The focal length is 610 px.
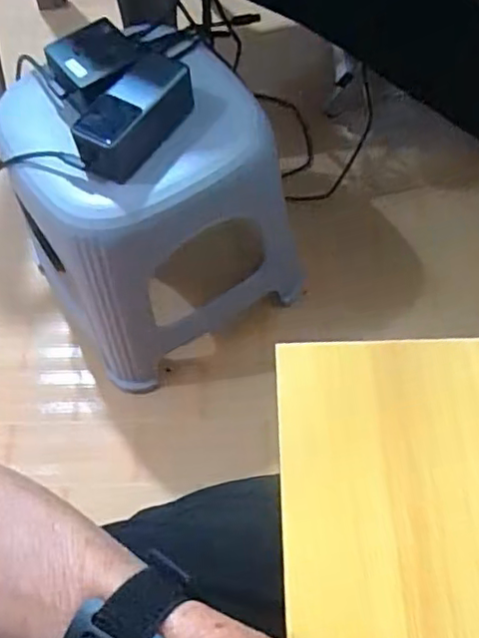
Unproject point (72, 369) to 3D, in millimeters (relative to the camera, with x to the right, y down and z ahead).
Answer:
(-229, 69, 834)

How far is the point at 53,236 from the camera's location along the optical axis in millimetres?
634

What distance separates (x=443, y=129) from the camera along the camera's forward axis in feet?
3.18

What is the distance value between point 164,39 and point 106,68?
11.4cm

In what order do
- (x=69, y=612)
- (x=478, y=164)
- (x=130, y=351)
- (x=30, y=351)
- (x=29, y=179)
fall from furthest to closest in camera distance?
(x=478, y=164) > (x=30, y=351) > (x=130, y=351) > (x=29, y=179) > (x=69, y=612)

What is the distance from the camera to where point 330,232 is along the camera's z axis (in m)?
0.92

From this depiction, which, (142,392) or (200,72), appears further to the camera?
(142,392)

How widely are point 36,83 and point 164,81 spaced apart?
166 mm

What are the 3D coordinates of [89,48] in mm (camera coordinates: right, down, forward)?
(-157, -282, 651)

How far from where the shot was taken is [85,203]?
0.60m

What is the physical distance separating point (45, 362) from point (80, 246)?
0.28 metres

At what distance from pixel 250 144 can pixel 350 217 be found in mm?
312

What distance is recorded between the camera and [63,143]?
60.0 cm

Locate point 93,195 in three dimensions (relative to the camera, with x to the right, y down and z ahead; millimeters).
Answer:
(-143, -120, 604)

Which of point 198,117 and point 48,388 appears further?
point 48,388

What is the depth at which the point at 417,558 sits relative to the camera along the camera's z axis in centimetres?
25.1

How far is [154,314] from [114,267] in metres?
0.09

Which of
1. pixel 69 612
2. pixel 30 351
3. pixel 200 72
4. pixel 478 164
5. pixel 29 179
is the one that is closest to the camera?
pixel 69 612

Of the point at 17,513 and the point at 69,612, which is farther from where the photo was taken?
the point at 17,513

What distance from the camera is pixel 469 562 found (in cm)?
24.9

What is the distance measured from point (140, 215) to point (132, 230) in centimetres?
1.6

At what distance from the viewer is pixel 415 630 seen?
0.23 metres

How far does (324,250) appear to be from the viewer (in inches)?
36.87
